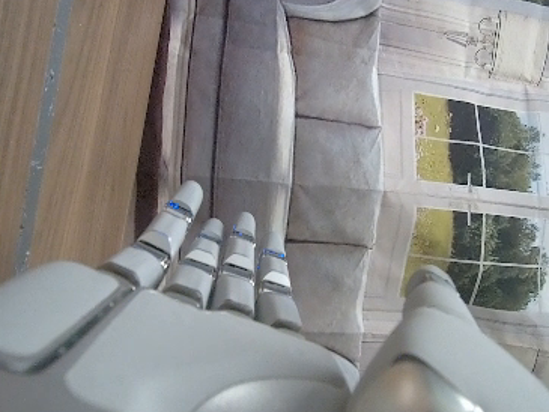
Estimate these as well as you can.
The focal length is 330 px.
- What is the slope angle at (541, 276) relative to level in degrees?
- 82°.
